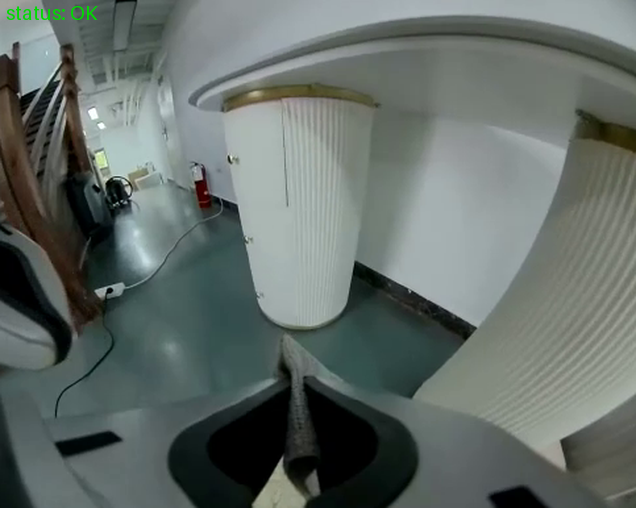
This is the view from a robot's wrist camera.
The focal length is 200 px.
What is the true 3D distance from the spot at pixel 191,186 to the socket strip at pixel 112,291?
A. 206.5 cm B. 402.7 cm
A
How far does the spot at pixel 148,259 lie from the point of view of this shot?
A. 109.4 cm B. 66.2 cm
A
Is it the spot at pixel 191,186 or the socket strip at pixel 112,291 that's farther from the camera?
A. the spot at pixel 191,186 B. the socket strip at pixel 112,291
A
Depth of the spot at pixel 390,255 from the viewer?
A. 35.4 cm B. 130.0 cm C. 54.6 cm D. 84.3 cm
D
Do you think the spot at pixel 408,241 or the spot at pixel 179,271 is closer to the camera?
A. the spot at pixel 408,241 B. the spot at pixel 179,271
A
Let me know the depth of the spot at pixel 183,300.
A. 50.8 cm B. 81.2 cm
B
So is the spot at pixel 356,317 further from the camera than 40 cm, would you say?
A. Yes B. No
A
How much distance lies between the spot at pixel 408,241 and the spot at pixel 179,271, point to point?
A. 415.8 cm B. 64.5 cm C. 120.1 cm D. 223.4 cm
C
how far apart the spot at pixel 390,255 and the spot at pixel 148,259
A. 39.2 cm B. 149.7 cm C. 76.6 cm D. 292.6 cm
B
